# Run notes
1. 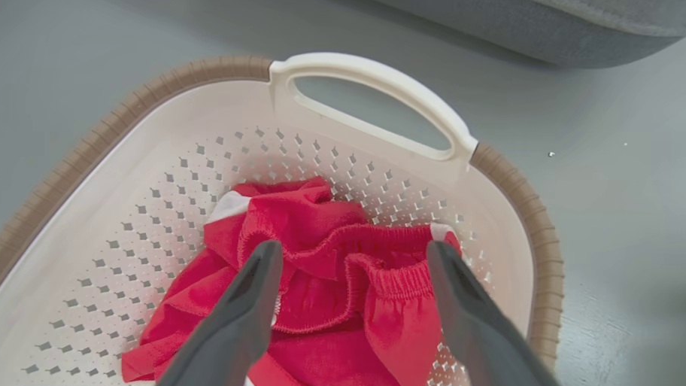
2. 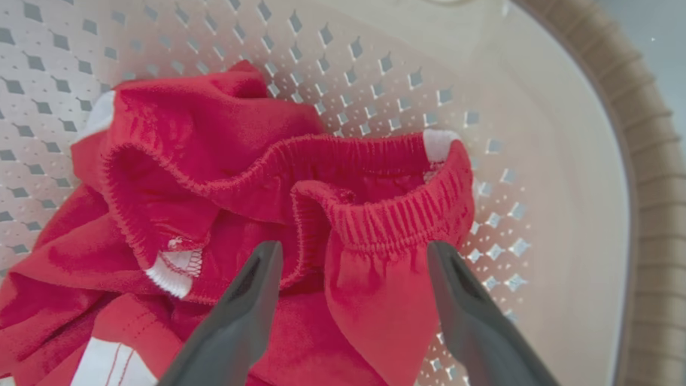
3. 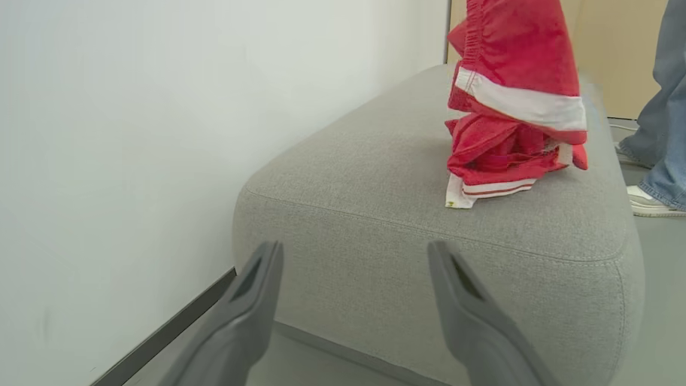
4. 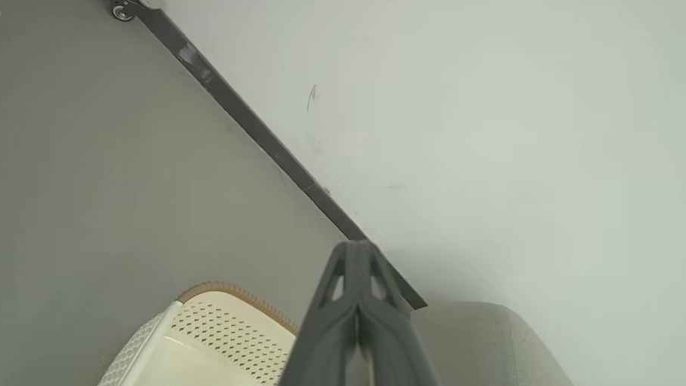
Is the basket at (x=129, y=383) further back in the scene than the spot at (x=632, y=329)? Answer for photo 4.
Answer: no
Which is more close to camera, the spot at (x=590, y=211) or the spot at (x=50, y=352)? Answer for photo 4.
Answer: Going with the spot at (x=50, y=352).
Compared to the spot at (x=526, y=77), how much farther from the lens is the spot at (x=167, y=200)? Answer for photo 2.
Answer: The spot at (x=167, y=200) sits 6.0 cm further back.
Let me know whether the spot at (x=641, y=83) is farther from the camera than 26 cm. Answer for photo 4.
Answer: yes
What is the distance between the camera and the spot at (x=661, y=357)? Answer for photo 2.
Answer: That's 6.9 cm.
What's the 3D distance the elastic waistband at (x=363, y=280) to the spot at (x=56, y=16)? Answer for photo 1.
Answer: Just about 54.0 cm.
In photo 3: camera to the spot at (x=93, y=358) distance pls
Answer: Estimated at 64.1 cm.
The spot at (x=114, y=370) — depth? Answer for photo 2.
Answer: 15.9 cm or so.
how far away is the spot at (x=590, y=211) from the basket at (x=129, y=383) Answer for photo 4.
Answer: About 88.9 cm.
